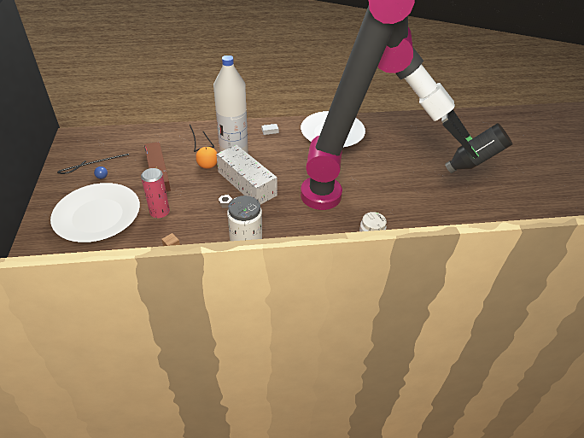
The distance from the camera to the can at <155, 193> comes out to 1.21 meters.
The can at <155, 193> and the bottle at <481, 147> are 0.80 meters apart.
The depth of the bottle at <481, 147> is 1.15 meters.
From where the picture was taken, the box at <247, 174> is about 1.31 meters away.
The distance from the camera to point <466, 214> is 1.32 meters.
Of point <382, 389> and point <261, 202>, the one with the larger depth is point <261, 202>.
The distance from the camera to point <393, 13> comes out to 0.93 meters.
